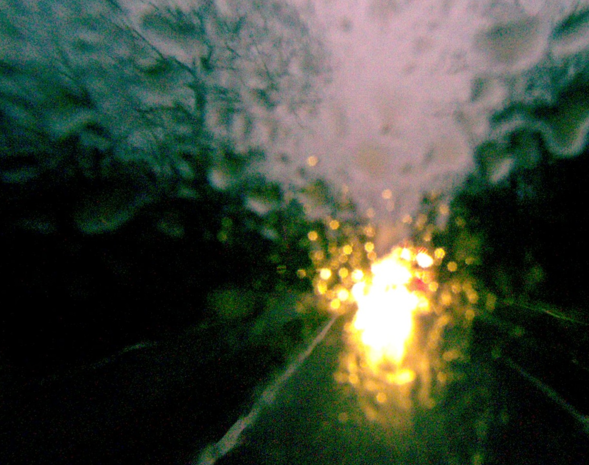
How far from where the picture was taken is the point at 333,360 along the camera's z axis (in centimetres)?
770

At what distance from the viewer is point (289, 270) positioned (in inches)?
1766

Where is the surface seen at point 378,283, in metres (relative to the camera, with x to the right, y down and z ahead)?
(5.30, 3.26, 27.54)

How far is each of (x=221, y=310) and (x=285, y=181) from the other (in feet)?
92.7

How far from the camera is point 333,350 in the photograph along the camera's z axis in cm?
864

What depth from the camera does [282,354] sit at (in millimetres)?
8774

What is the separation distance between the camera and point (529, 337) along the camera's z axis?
29.5 feet

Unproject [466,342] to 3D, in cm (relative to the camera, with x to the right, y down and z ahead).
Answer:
(363, 233, 878)

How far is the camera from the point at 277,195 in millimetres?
48532

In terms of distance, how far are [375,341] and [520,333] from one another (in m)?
3.43

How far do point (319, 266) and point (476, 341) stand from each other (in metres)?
53.0

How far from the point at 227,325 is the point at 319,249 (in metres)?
48.6

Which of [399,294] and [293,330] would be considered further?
[399,294]

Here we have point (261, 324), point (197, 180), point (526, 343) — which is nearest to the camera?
point (526, 343)

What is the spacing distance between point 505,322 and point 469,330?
1.98 meters

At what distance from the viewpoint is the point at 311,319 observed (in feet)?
46.9

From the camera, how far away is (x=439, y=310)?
14.7 metres

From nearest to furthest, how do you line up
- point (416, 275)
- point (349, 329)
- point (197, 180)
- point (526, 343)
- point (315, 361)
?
point (315, 361) < point (526, 343) < point (349, 329) < point (197, 180) < point (416, 275)

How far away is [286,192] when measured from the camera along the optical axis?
47.5m

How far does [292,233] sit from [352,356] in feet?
135

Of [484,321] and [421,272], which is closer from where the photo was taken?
[484,321]

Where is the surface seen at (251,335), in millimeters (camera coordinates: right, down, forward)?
(-1119, 2685, 11760)

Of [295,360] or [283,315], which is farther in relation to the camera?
[283,315]
